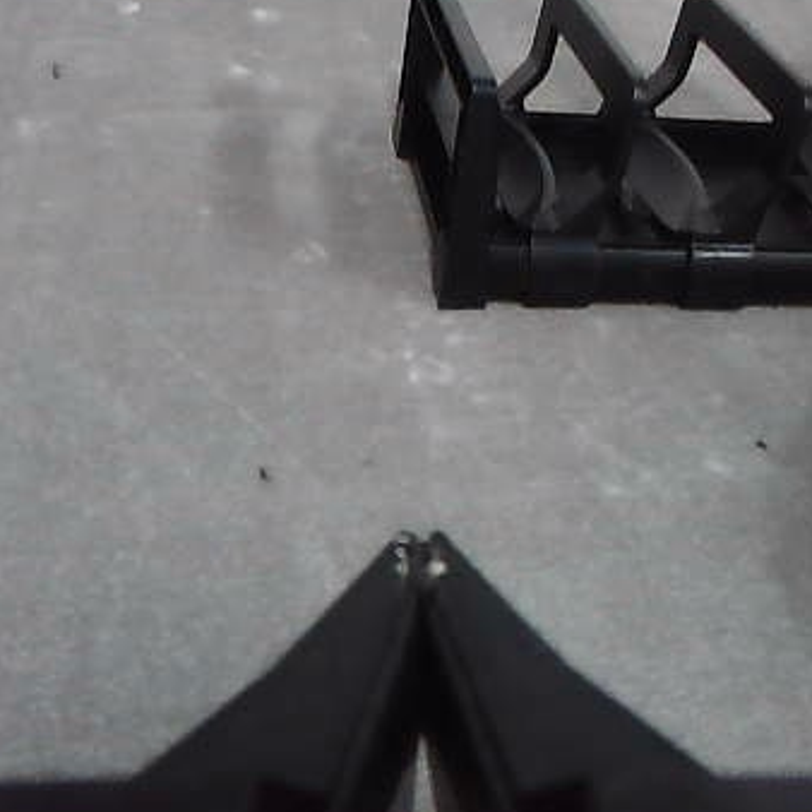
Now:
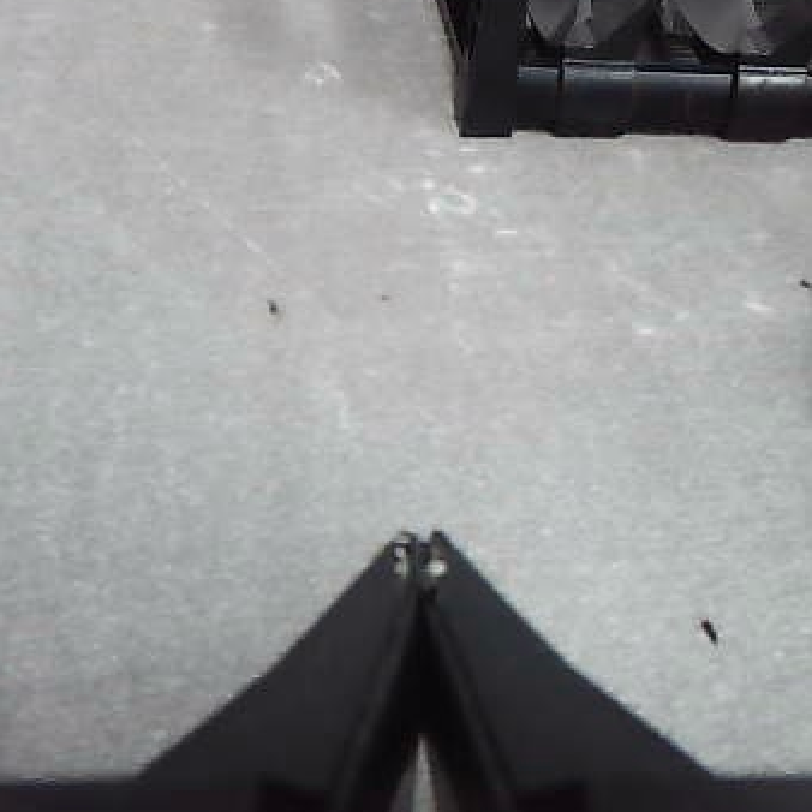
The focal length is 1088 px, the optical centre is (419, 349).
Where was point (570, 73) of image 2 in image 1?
[537, 251]
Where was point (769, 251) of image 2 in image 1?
[728, 413]
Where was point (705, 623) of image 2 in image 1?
hidden
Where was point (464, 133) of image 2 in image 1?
[442, 305]
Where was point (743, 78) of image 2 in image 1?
[696, 253]
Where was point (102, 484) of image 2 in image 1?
[100, 648]
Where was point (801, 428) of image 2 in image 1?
[760, 584]
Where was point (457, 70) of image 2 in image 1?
[434, 247]
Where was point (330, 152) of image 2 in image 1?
[317, 326]
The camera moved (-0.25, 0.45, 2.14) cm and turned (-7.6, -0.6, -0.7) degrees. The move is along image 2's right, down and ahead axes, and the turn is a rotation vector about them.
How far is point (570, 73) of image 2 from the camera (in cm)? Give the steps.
Same point in image 1: (537, 251)
Lens distortion: small
Without the rotation = (537, 251) rotated by (7.6, 0.6, 0.7) degrees = (553, 104)
Disparity in y = 104 - 73 = 31 px
Pixels from centre = 104 - 349 = -245 px
Depth = (focal length · move down - pixels from centre · move ahead) / disparity = (1088 · 0.45 - (-245) · 2.14) / 31 = (489.6 - (-524.3)) / 31 = 1013.9 / 31 = 32.7 cm
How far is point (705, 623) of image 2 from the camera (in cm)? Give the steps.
Same point in image 1: hidden, so can't triangulate
Depth by eye ≈ 22.0 cm
